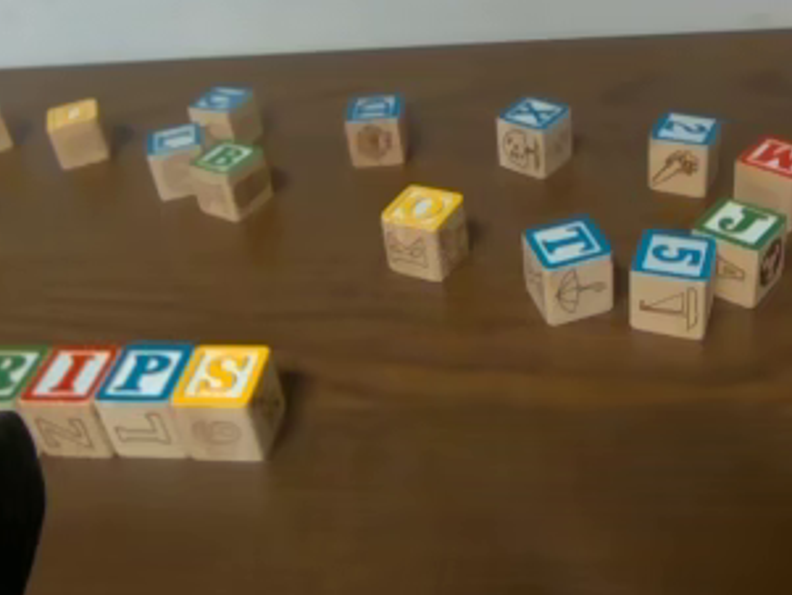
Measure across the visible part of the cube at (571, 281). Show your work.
Actual size ≈ 4.1 cm
Edge pixels: (556, 221), (580, 316)
Size in the image = √((580 - 556)² + (316 - 221)²) = 98 px
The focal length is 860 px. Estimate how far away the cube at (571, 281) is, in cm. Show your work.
Distance from the camera = focal length · actual size / size in the image = 860 · 4.1 / 98 = 36.0 cm
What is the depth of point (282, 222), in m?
0.453
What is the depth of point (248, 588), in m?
0.274
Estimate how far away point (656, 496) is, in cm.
28.6
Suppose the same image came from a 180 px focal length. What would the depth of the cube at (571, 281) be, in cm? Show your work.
Distance from the camera = focal length · actual size / size in the image = 180 · 4.1 / 98 = 7.5 cm
